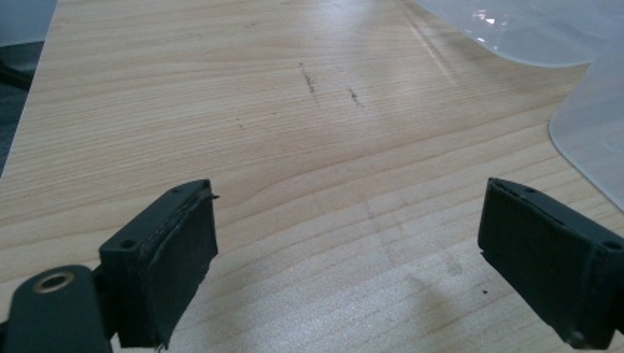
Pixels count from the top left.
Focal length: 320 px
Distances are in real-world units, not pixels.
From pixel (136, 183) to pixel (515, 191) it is 0.18 m.
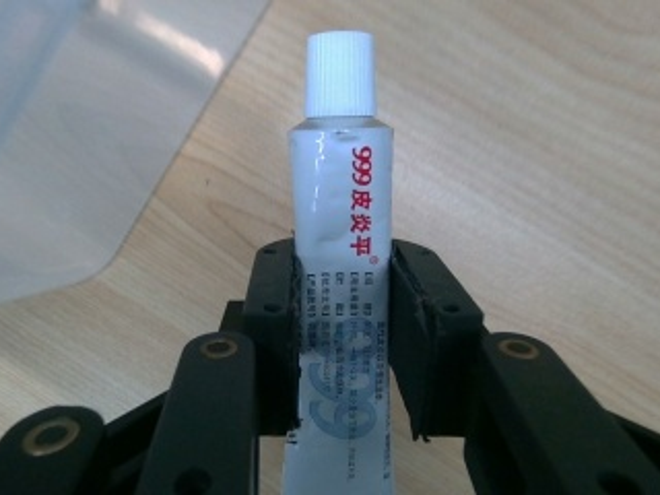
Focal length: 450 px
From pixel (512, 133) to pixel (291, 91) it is 0.08 m.
